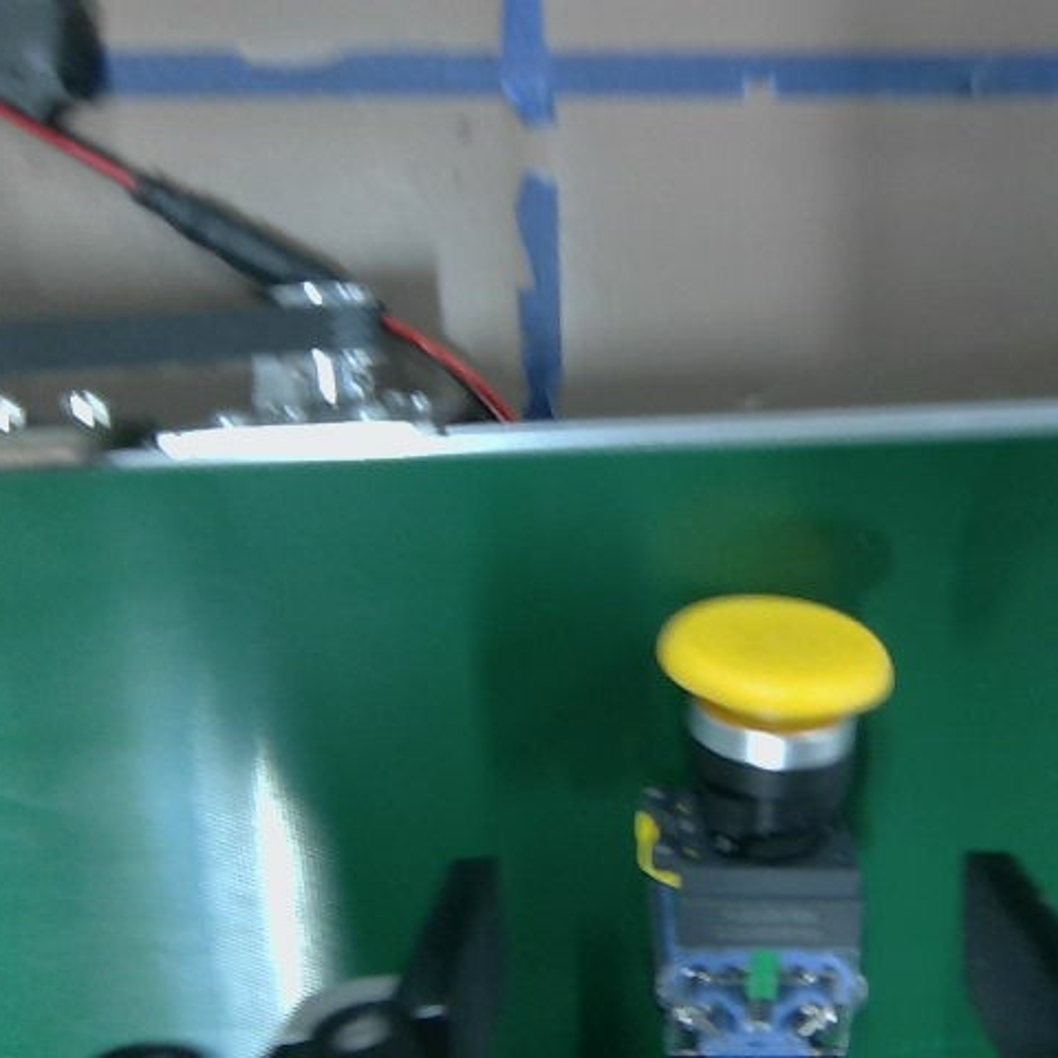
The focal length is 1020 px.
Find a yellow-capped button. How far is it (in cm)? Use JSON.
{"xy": [779, 662], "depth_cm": 18.0}
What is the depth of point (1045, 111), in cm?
24.2
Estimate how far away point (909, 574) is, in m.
0.189
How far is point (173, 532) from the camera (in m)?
0.178
